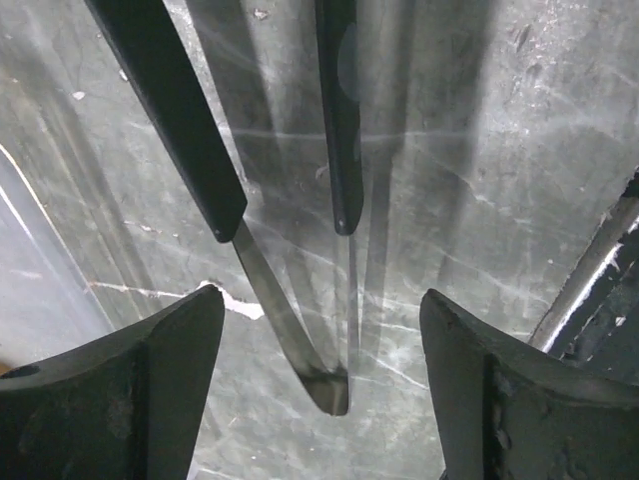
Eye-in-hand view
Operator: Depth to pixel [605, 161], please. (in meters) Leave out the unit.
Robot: 0.117
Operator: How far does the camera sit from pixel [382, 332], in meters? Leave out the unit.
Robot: 0.178
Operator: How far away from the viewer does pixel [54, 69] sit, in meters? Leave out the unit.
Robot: 0.124
